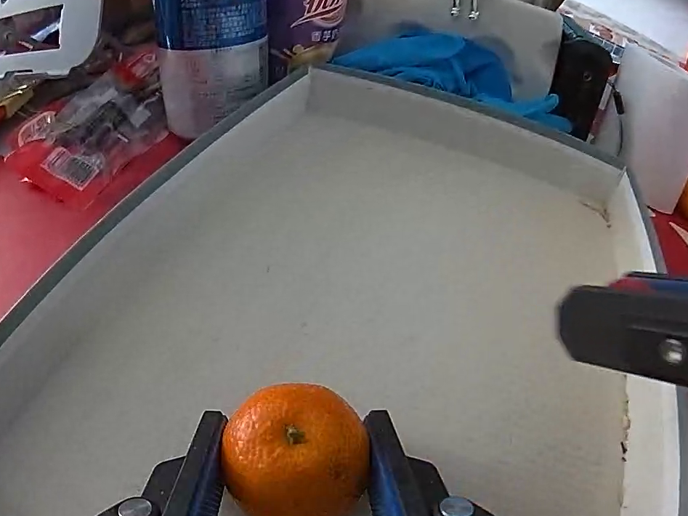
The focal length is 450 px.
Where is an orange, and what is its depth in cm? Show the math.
Position in the image: (294, 457)
Opposite edges: (221, 457), (369, 457)
Apparent size = 369 - 221 = 148 px
Physical size ≈ 3.4 cm
Depth = focal length * physical size / apparent size = 450 * 3.4 / 148 = 10.3 cm
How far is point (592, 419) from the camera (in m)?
0.132
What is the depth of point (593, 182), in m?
0.210
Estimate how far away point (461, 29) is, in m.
0.237
